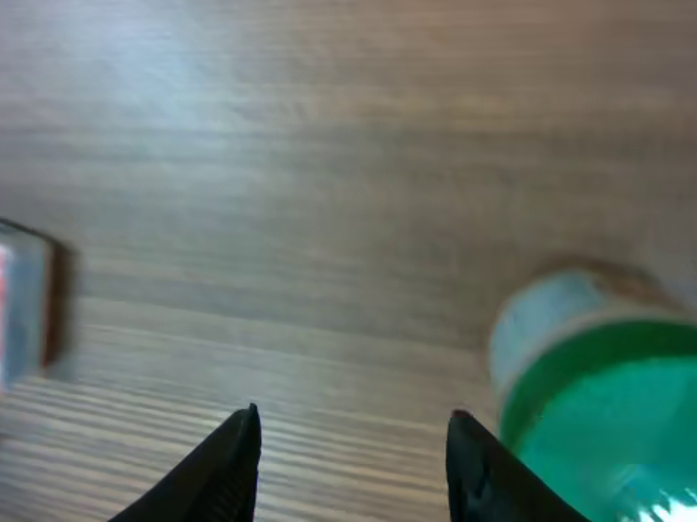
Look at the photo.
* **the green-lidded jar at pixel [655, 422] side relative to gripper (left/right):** Right.
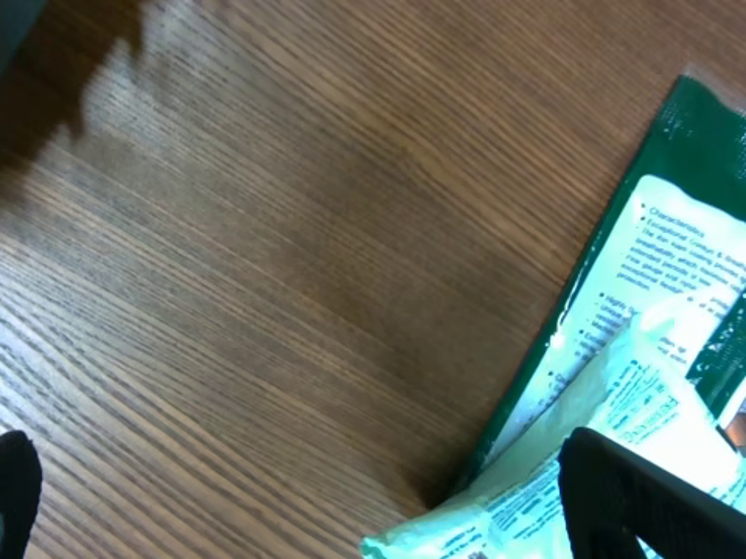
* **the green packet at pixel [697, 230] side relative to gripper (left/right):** Right.
